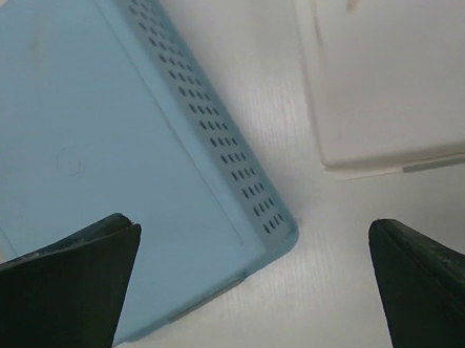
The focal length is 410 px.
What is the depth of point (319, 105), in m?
0.26
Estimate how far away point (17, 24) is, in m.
0.30
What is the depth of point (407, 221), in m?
0.33
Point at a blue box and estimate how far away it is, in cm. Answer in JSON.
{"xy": [76, 113], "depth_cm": 29.8}
